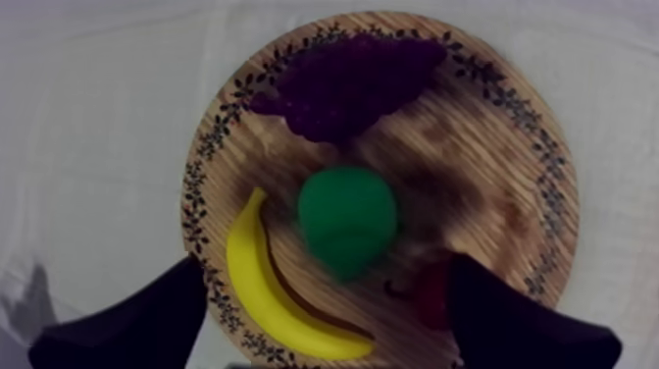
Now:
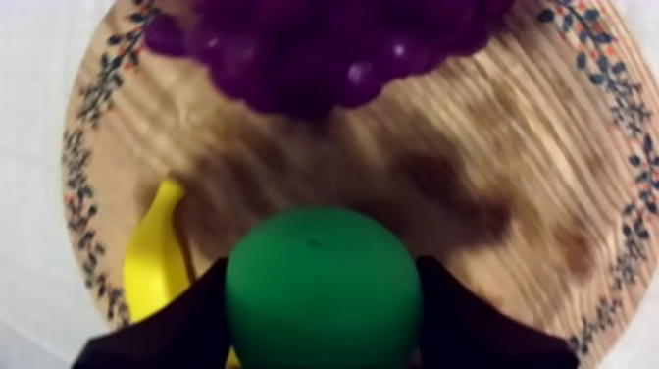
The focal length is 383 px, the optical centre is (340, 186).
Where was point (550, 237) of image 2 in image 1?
[491, 205]
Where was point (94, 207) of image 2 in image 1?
[204, 211]
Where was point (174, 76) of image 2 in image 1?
[261, 128]
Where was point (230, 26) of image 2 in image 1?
[297, 96]
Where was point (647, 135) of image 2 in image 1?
[542, 129]
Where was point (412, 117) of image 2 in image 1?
[393, 141]
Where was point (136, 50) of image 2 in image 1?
[238, 113]
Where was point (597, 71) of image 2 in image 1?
[497, 97]
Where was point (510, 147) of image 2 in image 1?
[452, 151]
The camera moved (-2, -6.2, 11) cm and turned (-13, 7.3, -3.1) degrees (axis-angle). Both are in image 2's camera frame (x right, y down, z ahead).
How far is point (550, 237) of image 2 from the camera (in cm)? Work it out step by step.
Match in image 1: (491, 205)
Lens distortion: too large to triangulate
Estimated depth: about 14.8 cm
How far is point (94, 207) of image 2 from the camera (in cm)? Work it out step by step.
Match in image 1: (204, 211)
Lens distortion: too large to triangulate
Estimated depth: about 16.3 cm
